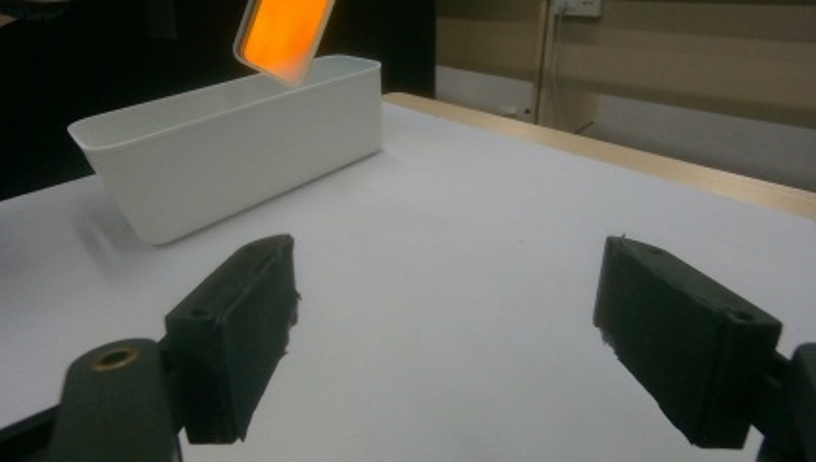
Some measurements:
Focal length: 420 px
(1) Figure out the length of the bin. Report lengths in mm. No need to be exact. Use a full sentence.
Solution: In the real world, the longest dimension of the bin is about 256 millimetres.
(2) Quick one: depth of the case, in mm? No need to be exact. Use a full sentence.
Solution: The case sits 380 millimetres from the camera.
